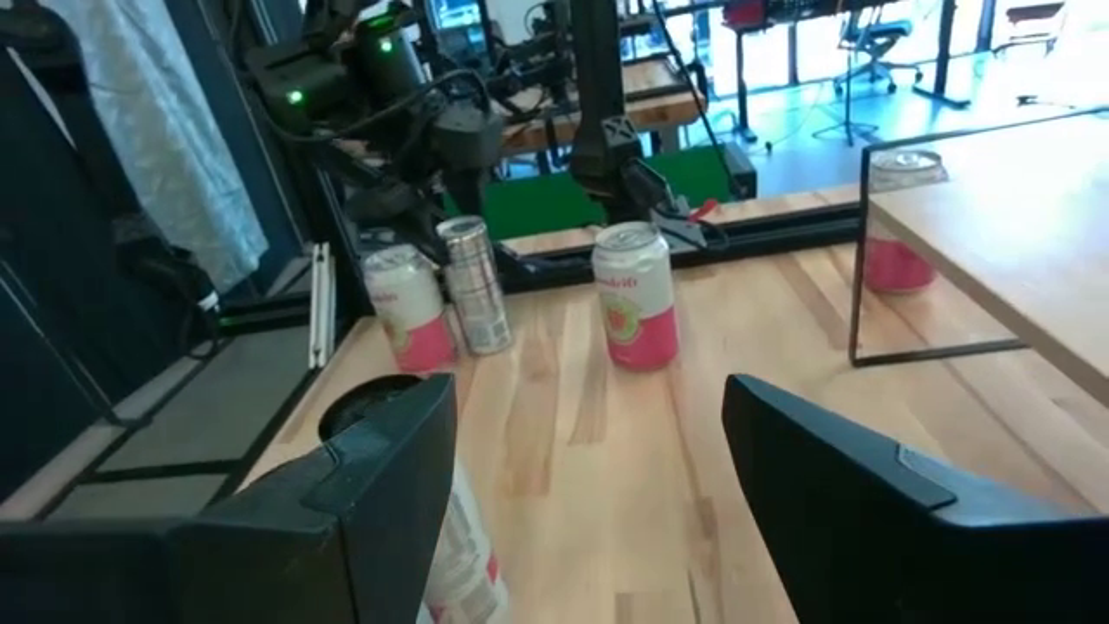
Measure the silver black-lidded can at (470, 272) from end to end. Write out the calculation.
Actual size ≈ 14.1 cm
Edges: (458, 217), (489, 352)
Size in the image = √((489 - 458)² + (352 - 217)²) = 139 px
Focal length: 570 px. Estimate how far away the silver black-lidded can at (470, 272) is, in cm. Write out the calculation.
Depth = focal length · actual size / size in the image = 570 · 14.1 / 139 = 57.8 cm
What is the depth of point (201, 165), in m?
2.722
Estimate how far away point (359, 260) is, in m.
0.709
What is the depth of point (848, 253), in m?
0.618
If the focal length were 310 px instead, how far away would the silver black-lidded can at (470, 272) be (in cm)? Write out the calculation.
Depth = focal length · actual size / size in the image = 310 · 14.1 / 139 = 31.4 cm
